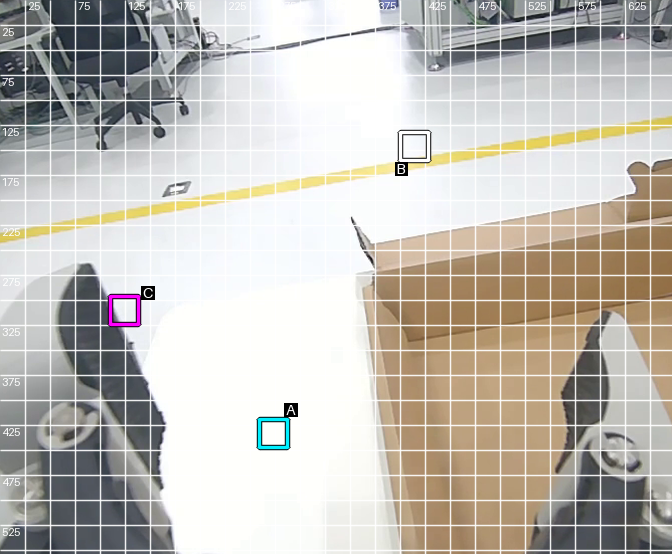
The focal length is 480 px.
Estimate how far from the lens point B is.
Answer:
2.22 meters
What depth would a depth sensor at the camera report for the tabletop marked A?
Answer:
0.37 meters
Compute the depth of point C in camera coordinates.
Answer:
1.67 meters
